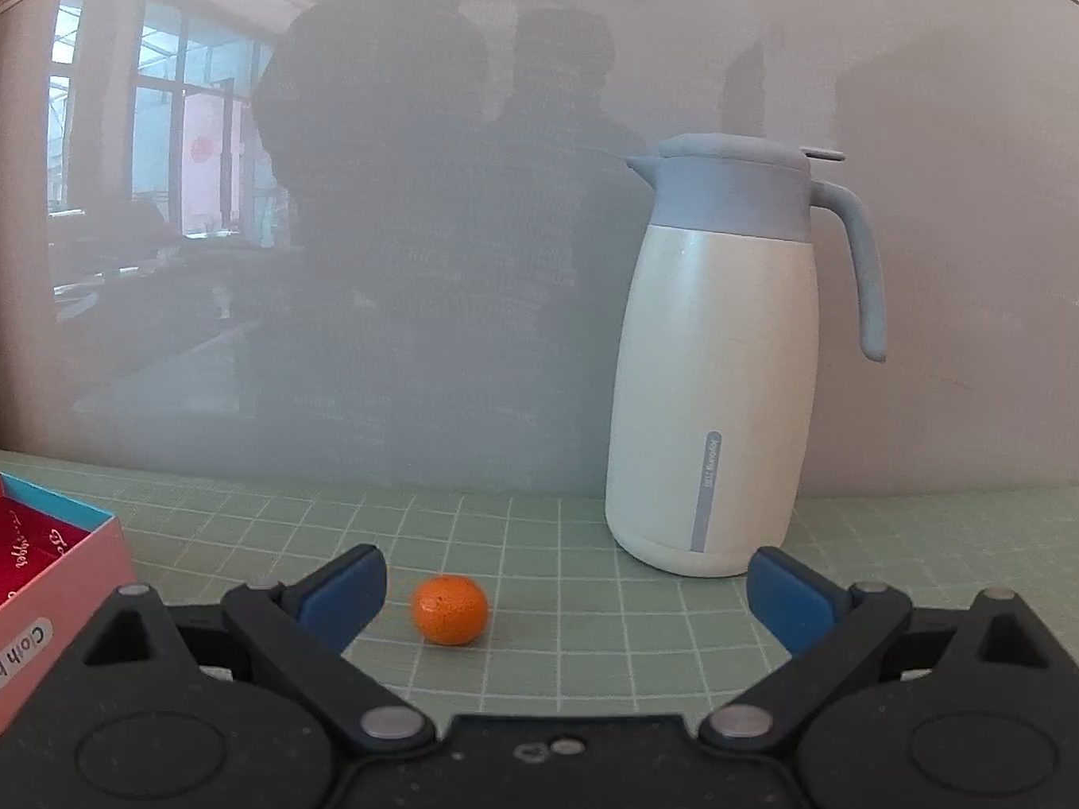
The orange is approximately 1.6 inches in width.
